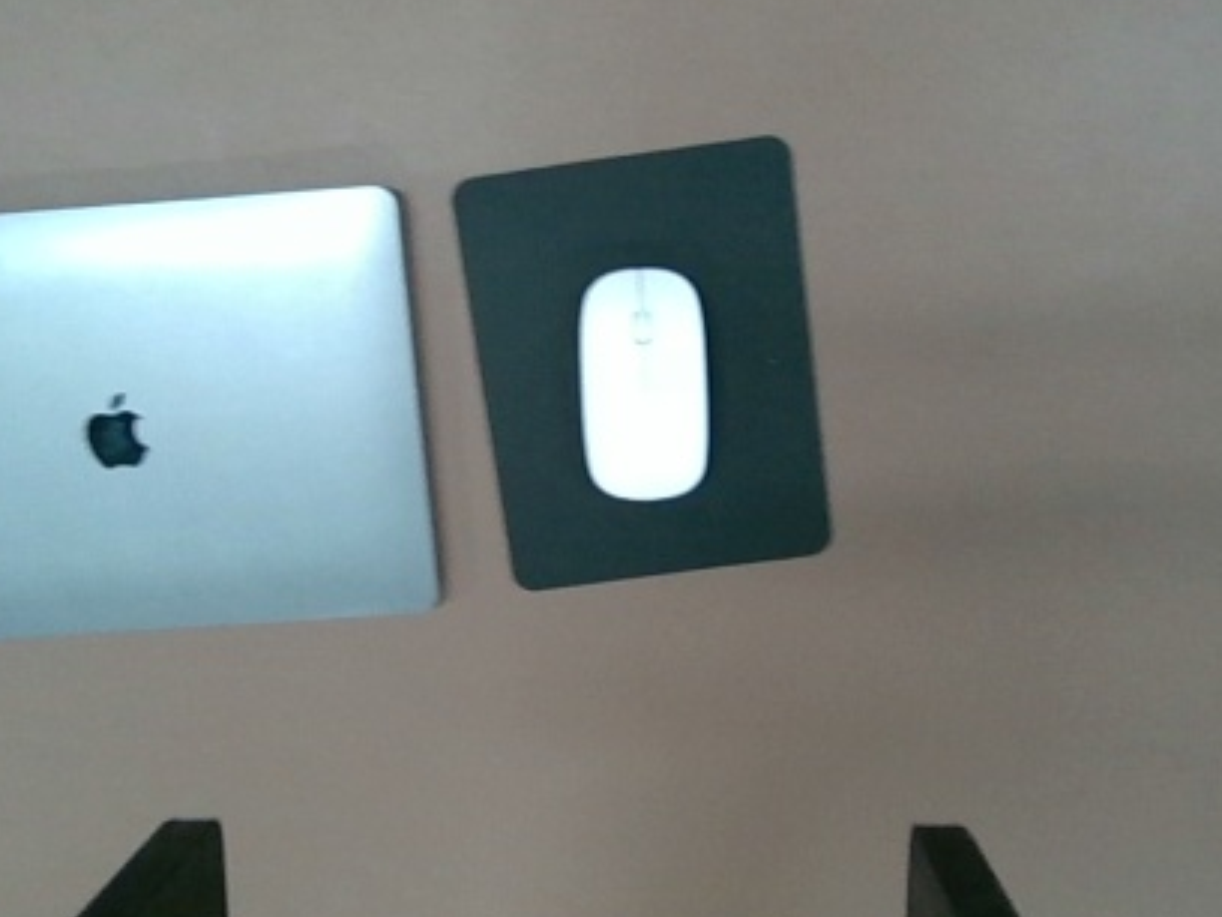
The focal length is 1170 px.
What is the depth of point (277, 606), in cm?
59.4
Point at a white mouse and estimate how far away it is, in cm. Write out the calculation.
Location: (639, 328)
Edges: (637, 267), (650, 497)
Size in the image = sqrt((650 - 637)^2 + (497 - 267)^2) = 230 px
True size: about 11.1 cm
Depth = focal length * true size / size in the image = 1170 * 11.1 / 230 = 56.5 cm
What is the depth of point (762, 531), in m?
0.591
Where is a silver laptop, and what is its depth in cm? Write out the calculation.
Location: (94, 418)
Edges: (88, 210), (119, 628)
Size in the image = sqrt((119 - 88)^2 + (628 - 210)^2) = 419 px
True size: about 21.1 cm
Depth = focal length * true size / size in the image = 1170 * 21.1 / 419 = 58.9 cm
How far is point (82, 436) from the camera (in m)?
0.574
